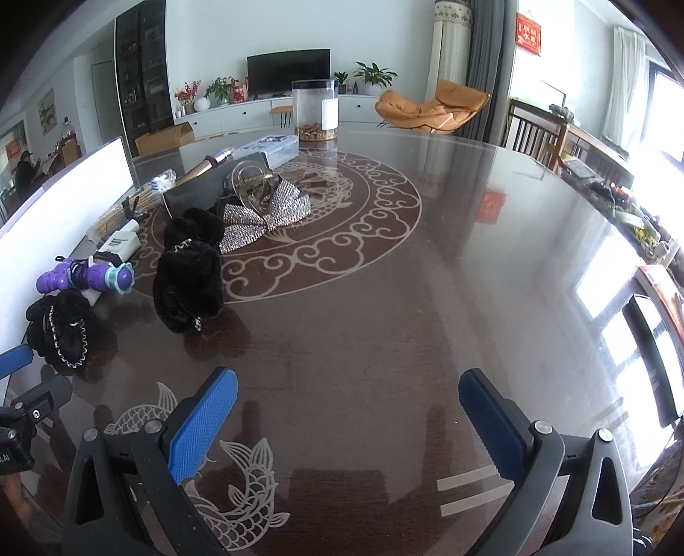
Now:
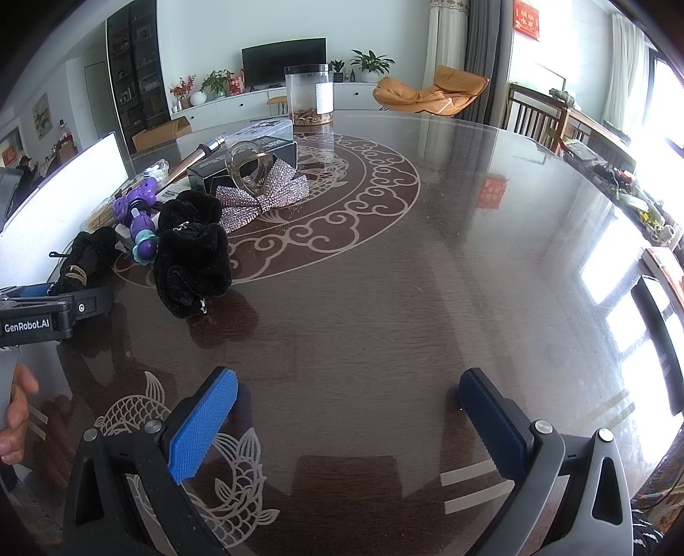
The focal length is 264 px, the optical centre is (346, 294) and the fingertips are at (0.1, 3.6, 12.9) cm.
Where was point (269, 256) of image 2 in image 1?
[278, 275]
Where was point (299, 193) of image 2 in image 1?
[305, 213]
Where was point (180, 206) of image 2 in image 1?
[183, 223]
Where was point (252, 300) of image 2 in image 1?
[262, 317]
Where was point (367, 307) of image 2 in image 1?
[372, 328]
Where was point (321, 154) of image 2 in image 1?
[326, 172]
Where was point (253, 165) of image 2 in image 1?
[259, 185]
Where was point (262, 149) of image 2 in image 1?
[269, 169]
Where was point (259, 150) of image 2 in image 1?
[266, 171]
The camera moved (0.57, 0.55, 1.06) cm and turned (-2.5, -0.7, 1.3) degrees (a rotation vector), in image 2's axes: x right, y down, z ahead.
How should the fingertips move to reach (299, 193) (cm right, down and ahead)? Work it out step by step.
Same point in image 1: (305, 213)
Lens distortion: small
Corrected for the turn = (305, 213) rotated by (2.5, 0.7, -1.3) degrees = (306, 201)
Shift in y = 201 - 193 = 8 px, too small to triangulate
Depth: about 20.9 cm
Right of the camera: about -3.9 cm
Down from the camera: about -8.5 cm
From the fingertips = (right, down, depth) - fingertips = (-3.9, -8.5, 20.9) - (0.1, 3.6, 12.9) = (-4.0, -12.1, 8.0) cm
Between the fingers? no
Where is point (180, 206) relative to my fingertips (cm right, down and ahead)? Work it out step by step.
Same point in image 1: (183, 223)
Lens distortion: too large to triangulate
Depth: about 14.5 cm
Right of the camera: about -11.2 cm
Down from the camera: about -5.9 cm
From the fingertips = (right, down, depth) - fingertips = (-11.2, -5.9, 14.5) - (0.1, 3.6, 12.9) = (-11.3, -9.5, 1.6) cm
Between the fingers? no
